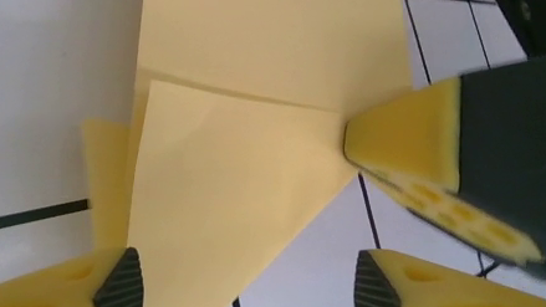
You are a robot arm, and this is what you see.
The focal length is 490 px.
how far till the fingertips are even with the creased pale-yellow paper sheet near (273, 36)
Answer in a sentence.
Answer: The gripper's remaining advance to be level with the creased pale-yellow paper sheet near (273, 36) is 4.1 in.
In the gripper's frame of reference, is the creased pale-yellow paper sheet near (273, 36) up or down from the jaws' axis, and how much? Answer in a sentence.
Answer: To bring the jaws onto the creased pale-yellow paper sheet near (273, 36) vertically in the wrist view, the gripper should travel 0.4 in up.
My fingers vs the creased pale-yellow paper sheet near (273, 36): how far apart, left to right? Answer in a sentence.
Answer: Compared with the fingertips, the creased pale-yellow paper sheet near (273, 36) sits off to the side by 0.4 in right.
